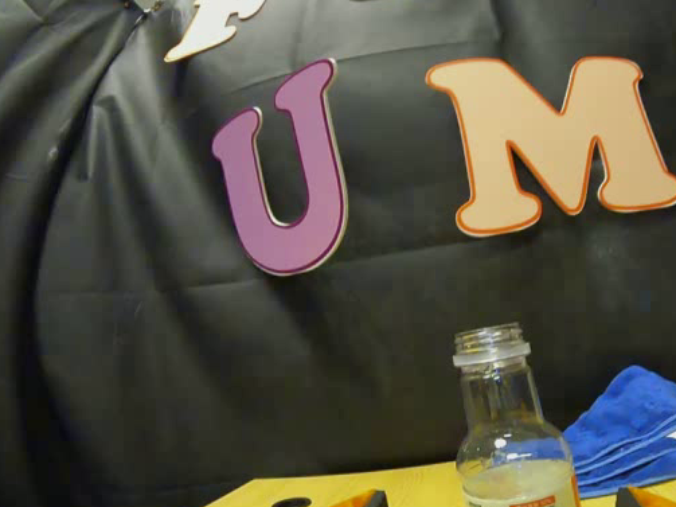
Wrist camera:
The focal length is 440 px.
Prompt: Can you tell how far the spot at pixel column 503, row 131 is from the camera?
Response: Depth: 21.7 inches.

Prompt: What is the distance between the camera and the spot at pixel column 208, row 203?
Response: The depth is 28.0 inches.

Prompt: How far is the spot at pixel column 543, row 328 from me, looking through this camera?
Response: About 19.5 inches.

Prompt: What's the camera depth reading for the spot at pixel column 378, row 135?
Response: Close to 24.5 inches.

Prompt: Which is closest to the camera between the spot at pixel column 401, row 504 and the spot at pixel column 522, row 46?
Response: the spot at pixel column 401, row 504

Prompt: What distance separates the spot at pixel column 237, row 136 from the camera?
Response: The spot at pixel column 237, row 136 sits about 28.2 inches away.

